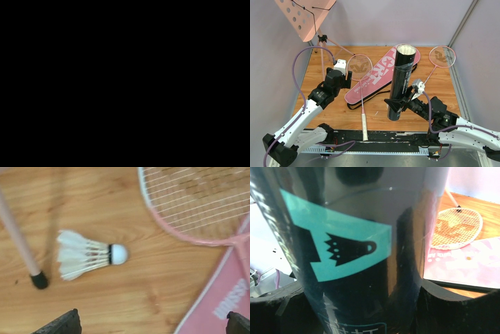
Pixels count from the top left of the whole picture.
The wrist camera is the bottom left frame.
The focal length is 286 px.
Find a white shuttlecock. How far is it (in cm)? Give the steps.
Position in the image: (86, 253)
Edge pixels: (58, 255), (128, 255)
Apparent size = 128 - 58 = 70 px
Actual size: about 8.6 cm
Distance from the camera = focal length * actual size / apparent size = 286 * 8.6 / 70 = 35.1 cm
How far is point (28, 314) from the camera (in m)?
0.391
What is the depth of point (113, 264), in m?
0.384
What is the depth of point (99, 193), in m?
0.413
